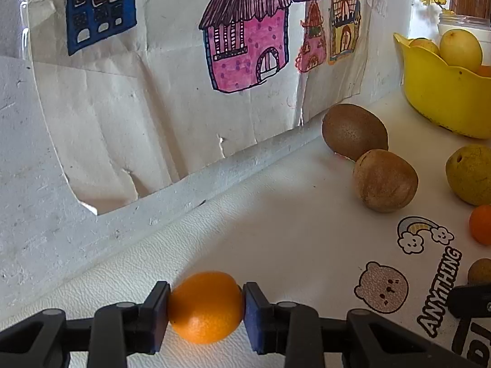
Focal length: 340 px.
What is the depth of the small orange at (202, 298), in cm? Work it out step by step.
Physical size ≈ 3.0 cm
Opposite edges: (194, 274), (217, 341)
Apparent size = √((217 − 194)² + (341 − 274)²) = 71 px
Distance = focal length × physical size / apparent size = 340 × 3.0 / 71 = 14.4 cm
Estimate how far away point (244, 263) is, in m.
0.193
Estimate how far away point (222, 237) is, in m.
0.210
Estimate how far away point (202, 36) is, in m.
0.169
